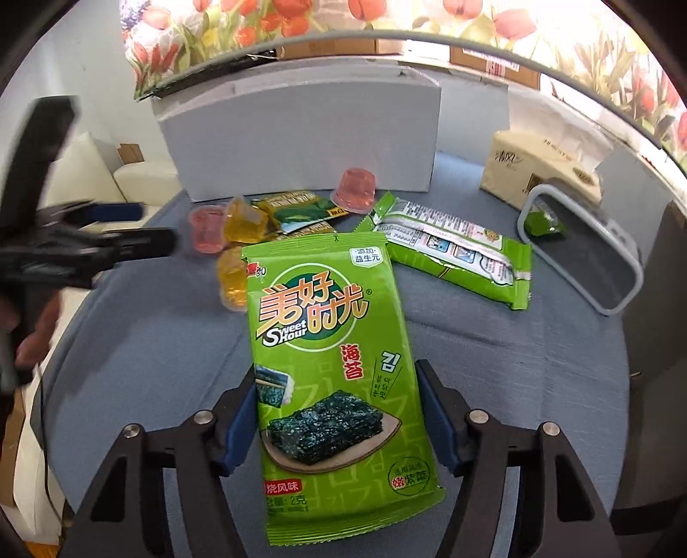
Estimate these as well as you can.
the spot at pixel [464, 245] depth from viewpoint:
19 cm
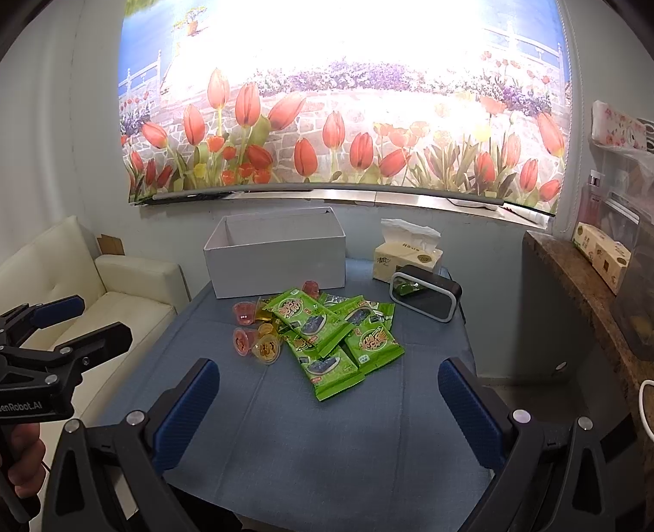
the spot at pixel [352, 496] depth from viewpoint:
21 cm
